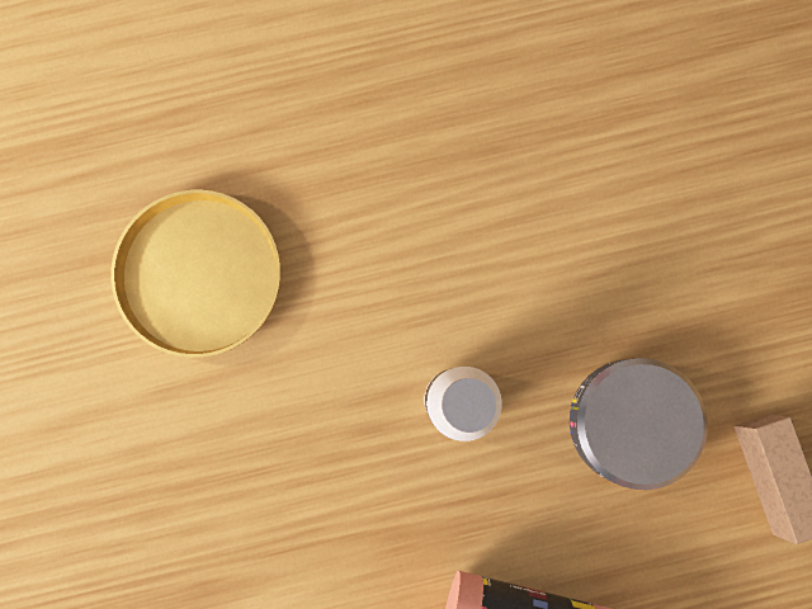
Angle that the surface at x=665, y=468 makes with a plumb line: 90 degrees
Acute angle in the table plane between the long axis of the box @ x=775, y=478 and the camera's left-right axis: 72 degrees
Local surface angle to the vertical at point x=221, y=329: 90 degrees
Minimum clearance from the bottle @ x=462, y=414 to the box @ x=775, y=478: 168 mm
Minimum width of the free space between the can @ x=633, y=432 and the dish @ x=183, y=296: 212 mm
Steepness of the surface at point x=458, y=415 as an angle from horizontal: 0 degrees
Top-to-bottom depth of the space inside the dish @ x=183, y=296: 13 mm
